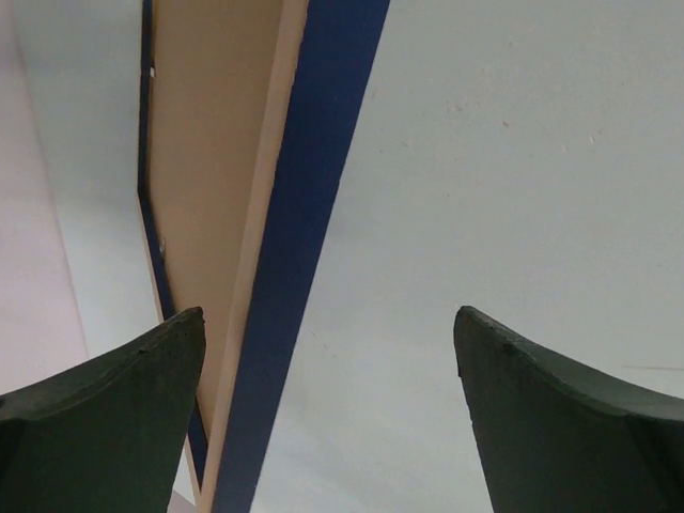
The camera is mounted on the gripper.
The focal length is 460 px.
- The point at (485,320) further away than the point at (468,440)? (Y/N)
- N
- State how much farther from the camera the point at (431,159) is than the point at (675,297).
- 4.7 centimeters
- Is the point at (599,322) located more distant from the camera compared to the point at (639,63)? (Y/N)
- Y
- What's the depth of the point at (106,206) in this frame?
- 51.0 centimeters
- dist the point at (106,206) to the point at (485,320)?
- 49.5 centimeters
